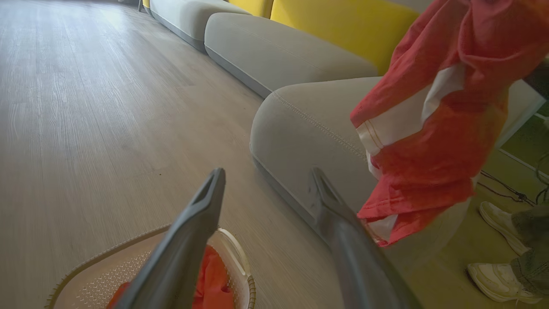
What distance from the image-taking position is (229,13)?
1497 mm

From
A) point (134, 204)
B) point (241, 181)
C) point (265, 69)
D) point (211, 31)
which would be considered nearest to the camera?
point (134, 204)

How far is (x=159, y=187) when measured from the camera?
0.656 m

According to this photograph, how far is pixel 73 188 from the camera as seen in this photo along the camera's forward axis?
1.917 ft

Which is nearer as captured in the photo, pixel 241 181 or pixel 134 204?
pixel 134 204

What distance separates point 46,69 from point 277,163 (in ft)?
4.335

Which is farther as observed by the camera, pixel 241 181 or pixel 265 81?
pixel 265 81

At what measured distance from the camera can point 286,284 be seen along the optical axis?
52.0 cm

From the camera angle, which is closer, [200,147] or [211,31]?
[200,147]

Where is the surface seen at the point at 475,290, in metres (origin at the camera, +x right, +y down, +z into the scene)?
(0.637, 0.451, 0.612)

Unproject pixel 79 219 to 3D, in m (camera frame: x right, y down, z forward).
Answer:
(-0.502, 0.188, 0.526)

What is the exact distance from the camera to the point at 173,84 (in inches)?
47.08

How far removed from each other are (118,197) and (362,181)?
0.662 m

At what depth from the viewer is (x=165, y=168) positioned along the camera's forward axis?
720 millimetres

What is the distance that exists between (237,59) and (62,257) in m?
1.200

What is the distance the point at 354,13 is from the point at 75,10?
2.514 m

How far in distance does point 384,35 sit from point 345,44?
0.232 meters

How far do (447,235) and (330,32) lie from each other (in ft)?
4.455

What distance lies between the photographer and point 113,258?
36.5cm

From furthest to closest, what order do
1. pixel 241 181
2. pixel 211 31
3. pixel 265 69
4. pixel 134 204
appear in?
pixel 211 31, pixel 265 69, pixel 241 181, pixel 134 204

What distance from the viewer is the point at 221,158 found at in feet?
2.688

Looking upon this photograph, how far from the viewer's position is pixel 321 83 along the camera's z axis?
0.675 metres

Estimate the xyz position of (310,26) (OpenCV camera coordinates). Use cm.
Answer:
(26.9, -86.2, 147.9)
